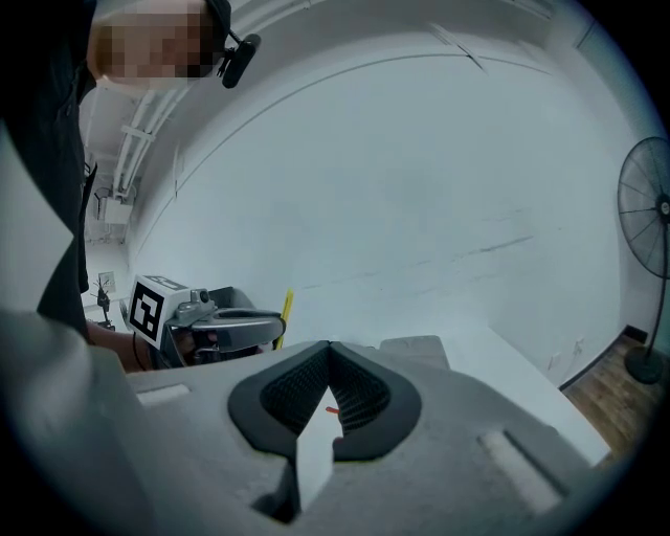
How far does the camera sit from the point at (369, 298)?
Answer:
622 mm
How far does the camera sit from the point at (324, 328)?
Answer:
702 mm
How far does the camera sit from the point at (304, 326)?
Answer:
736 mm
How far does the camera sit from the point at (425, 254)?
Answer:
536 mm
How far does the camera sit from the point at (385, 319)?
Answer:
609 mm
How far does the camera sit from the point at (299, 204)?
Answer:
671 mm
